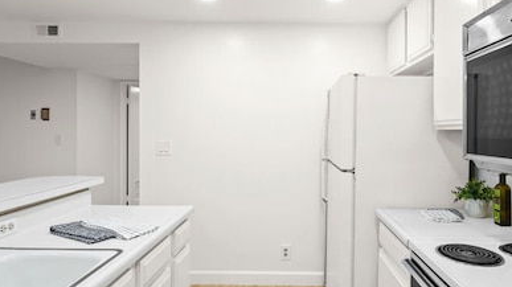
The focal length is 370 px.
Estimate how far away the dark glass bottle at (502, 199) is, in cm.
186.0
